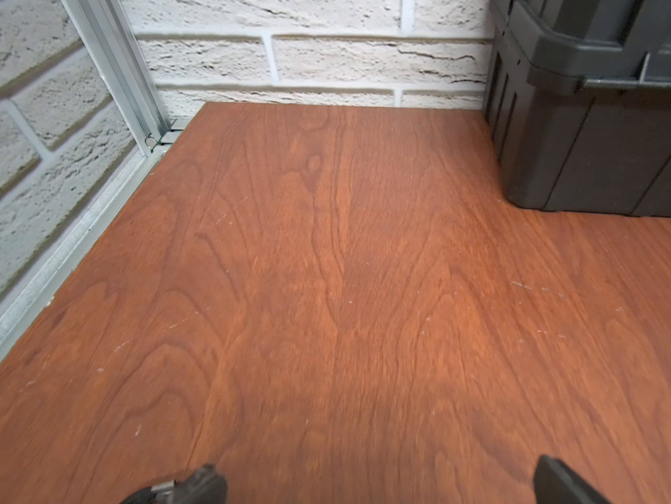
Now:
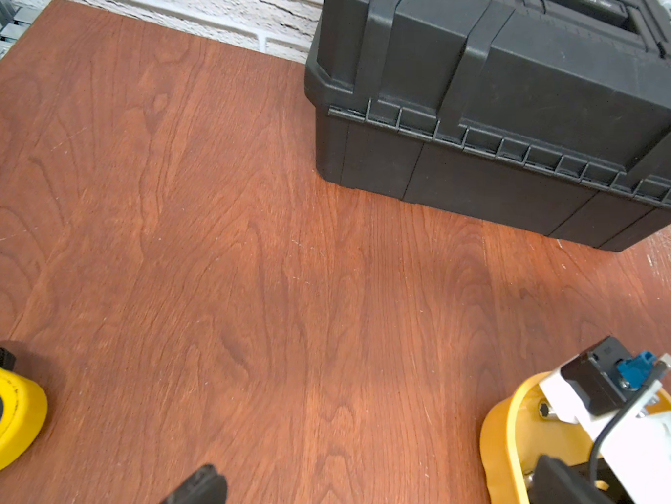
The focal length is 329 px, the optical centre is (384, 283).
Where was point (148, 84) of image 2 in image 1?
[298, 150]
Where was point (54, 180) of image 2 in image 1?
[222, 252]
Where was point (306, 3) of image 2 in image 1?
[449, 41]
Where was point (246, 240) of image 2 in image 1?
[455, 289]
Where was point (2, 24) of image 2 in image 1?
[161, 134]
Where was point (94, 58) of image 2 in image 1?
[245, 138]
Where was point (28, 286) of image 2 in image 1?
[205, 383]
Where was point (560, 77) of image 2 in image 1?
out of view
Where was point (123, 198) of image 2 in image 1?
[297, 260]
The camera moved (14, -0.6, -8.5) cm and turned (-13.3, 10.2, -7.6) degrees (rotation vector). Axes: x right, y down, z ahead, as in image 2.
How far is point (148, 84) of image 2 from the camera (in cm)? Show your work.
In image 1: (298, 150)
Lens distortion: small, but non-square pixels can throw off triangulation
Depth ≈ 35.9 cm
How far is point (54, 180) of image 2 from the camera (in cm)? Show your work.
In image 1: (222, 252)
Lens distortion: small
Without the rotation = (222, 252) rotated by (13.3, -10.2, 7.6) degrees = (140, 133)
Disparity in x = 140 - 54 = 86 px
Pixels from centre = 140 - 384 = -244 px
Depth = (focal length * move right - pixels from centre * move ahead) / disparity = (329 * 14 - (-244) * (-8.5)) / 86 = (4606 - 2074) / 86 = 2532 / 86 = 29.4 cm
